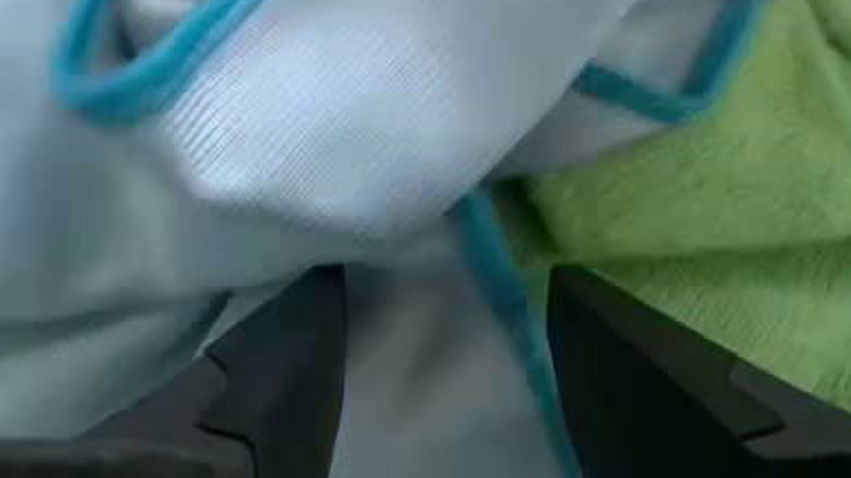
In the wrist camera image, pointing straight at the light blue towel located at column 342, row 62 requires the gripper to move up.
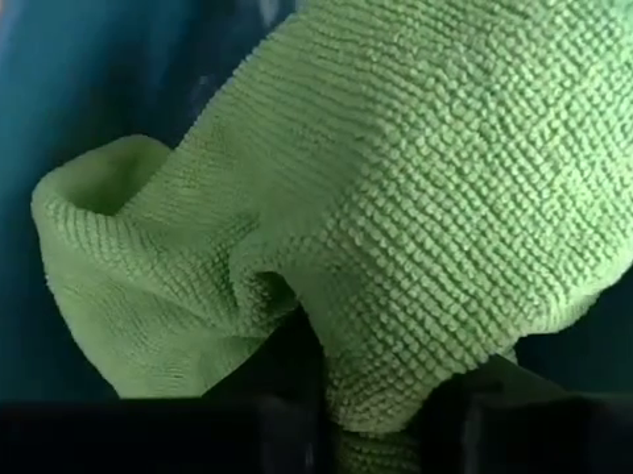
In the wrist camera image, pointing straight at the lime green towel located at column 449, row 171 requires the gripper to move up.
